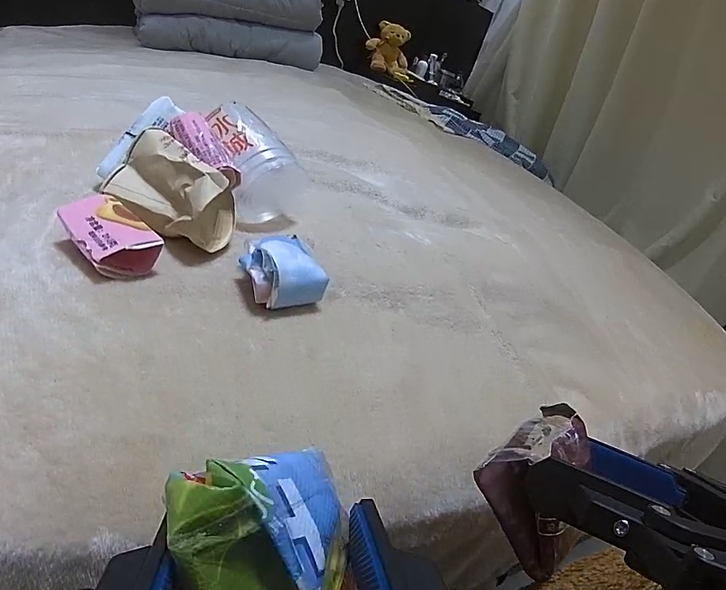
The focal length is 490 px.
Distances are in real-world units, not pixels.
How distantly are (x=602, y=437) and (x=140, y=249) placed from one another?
1.122ft

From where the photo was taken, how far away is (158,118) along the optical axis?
0.315 metres

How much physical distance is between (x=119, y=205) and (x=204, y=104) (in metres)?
0.422

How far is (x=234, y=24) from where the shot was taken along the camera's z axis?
4.513 ft

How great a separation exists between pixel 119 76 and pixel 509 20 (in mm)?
1997

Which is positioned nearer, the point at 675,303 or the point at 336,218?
the point at 336,218

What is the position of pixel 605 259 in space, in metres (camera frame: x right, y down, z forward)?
(0.406, -0.076, 0.750)

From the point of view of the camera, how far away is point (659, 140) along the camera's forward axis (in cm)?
132.1

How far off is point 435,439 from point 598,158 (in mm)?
1656

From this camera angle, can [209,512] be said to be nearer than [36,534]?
Yes

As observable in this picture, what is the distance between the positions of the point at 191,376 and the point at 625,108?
175.5 cm

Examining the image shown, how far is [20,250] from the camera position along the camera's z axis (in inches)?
9.15

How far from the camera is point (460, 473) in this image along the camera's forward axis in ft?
0.817

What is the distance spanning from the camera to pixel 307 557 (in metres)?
0.093

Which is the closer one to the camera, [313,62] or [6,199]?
[6,199]

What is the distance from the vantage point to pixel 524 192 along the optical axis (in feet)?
3.029

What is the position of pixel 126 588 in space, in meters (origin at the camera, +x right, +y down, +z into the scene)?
(-0.040, 0.050, 0.066)

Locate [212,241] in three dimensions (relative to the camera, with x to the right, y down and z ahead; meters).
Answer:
(-0.092, -0.035, 0.296)

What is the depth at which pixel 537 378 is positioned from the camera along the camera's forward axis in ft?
1.127

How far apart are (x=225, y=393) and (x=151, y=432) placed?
0.137ft

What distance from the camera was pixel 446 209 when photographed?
53.3 centimetres

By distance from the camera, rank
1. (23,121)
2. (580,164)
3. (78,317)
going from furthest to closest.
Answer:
(580,164) > (23,121) > (78,317)

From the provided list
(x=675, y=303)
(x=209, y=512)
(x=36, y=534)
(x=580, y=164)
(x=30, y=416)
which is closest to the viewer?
(x=209, y=512)
